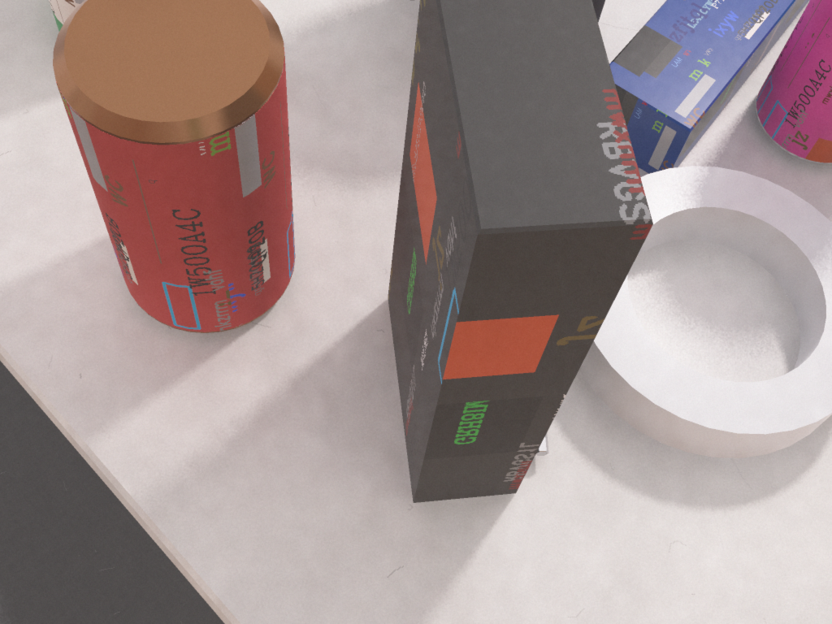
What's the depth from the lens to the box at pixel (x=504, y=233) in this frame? around 20.6 cm
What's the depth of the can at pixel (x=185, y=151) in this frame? around 28.3 cm
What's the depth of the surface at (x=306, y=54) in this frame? around 45.3 cm
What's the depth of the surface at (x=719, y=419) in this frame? around 35.6 cm
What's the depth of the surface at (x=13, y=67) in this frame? around 43.6 cm
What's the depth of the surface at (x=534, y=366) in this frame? around 26.5 cm
